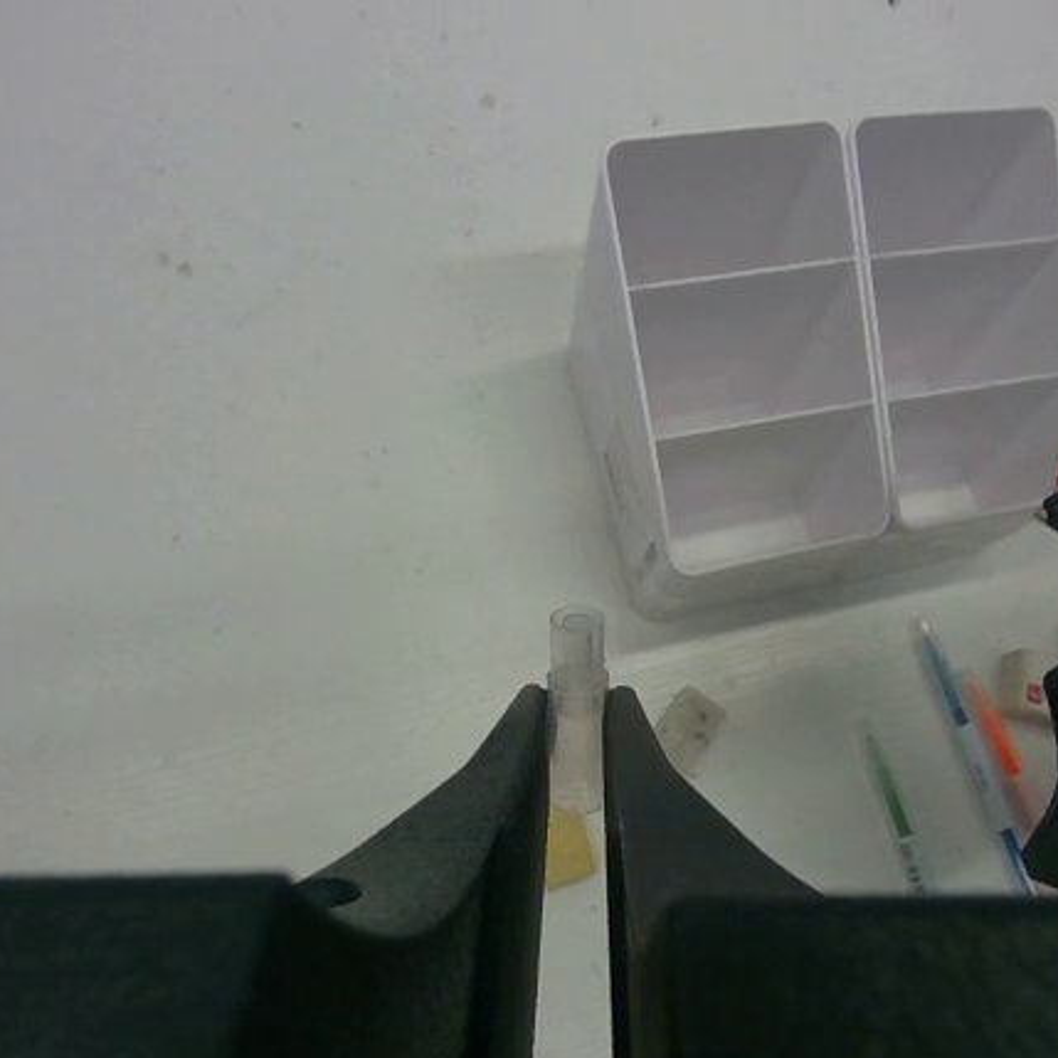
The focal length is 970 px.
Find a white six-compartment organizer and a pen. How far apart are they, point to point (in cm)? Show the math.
White six-compartment organizer: pixel (822, 346), depth ≈ 39.8 cm
Pen: pixel (987, 783), depth ≈ 42.7 cm
Gap in the image plane ≈ 20.3 cm
Depth gap = 42.7 - 39.8 = 2.9 cm
Distance = √(gap in the image plane² + depth gap²) = √(20.3² + 2.9²) = 20.5 cm
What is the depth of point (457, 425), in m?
0.440
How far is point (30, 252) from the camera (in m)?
0.429
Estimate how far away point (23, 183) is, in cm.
43.9
